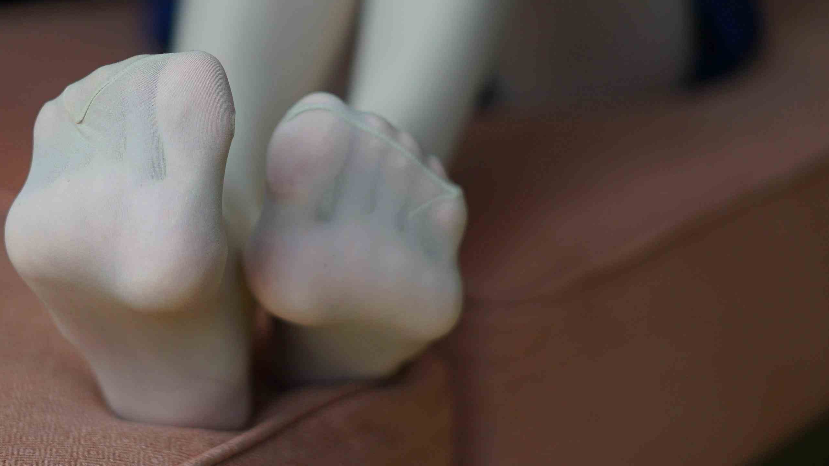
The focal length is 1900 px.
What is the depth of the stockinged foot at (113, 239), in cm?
76.5
